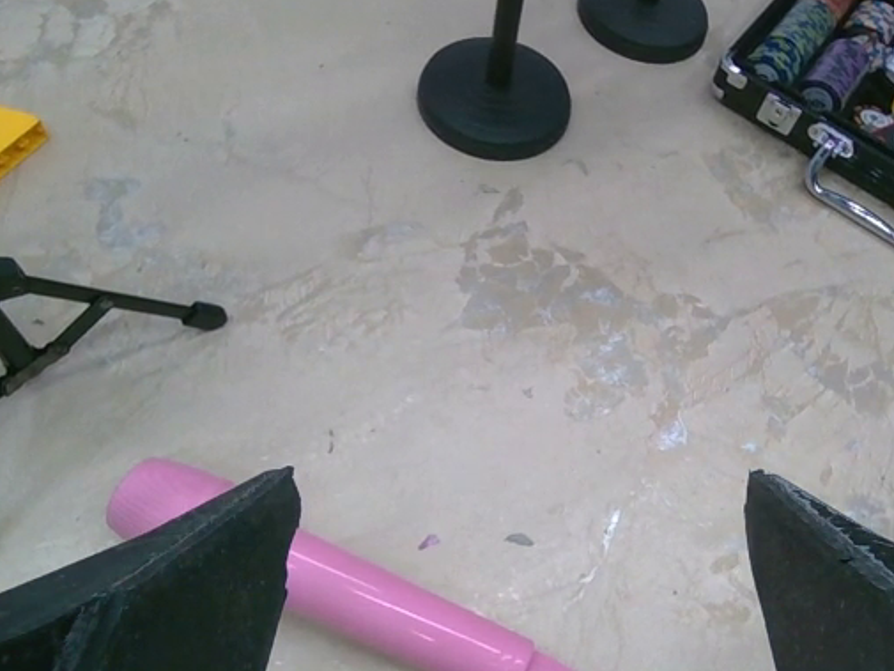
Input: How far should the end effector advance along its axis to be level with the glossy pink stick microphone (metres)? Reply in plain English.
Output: To be level with the glossy pink stick microphone, the gripper must still advance 0.066 m.
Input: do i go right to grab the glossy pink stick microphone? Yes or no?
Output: No.
